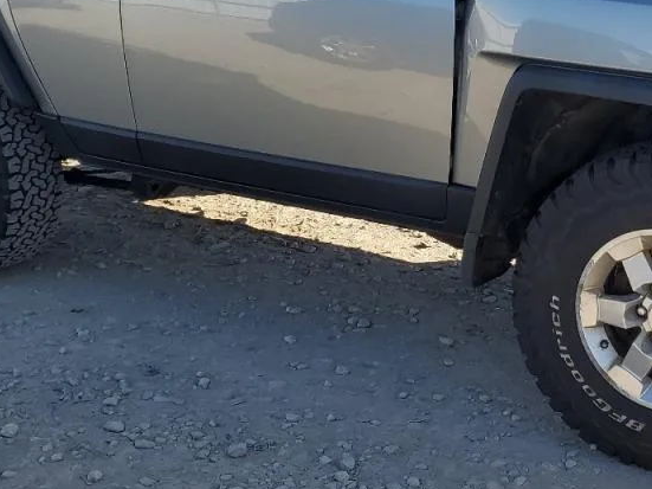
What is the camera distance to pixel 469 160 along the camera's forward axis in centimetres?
354

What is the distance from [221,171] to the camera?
4260mm

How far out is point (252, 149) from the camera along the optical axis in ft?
13.5

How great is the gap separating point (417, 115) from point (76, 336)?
171cm

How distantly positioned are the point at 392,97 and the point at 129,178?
6.72 ft

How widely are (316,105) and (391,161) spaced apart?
321 millimetres

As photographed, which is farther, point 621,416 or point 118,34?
point 118,34

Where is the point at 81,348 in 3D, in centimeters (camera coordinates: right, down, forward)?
(-89, 38, 444)

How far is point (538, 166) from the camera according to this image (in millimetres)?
3470

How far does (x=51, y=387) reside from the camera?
413 cm

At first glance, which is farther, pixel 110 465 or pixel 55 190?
pixel 55 190

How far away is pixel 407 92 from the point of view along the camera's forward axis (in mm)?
3588

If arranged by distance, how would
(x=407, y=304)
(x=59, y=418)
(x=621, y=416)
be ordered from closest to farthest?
1. (x=621, y=416)
2. (x=59, y=418)
3. (x=407, y=304)

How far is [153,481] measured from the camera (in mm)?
3496

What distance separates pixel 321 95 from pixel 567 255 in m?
1.03

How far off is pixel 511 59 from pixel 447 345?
137cm

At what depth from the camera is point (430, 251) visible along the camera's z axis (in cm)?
532

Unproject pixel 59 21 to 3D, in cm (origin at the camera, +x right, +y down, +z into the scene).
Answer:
(-100, -85, 449)

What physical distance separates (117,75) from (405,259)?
157 cm

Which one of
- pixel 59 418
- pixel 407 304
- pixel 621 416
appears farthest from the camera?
pixel 407 304

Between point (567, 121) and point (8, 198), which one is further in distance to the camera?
point (8, 198)

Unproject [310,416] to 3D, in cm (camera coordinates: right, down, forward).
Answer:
(-4, 55, 384)

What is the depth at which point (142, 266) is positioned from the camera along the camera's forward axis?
5286 mm
